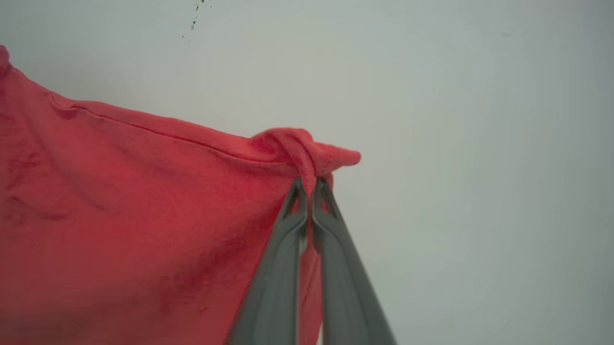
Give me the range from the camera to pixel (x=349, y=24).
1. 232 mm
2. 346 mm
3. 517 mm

2

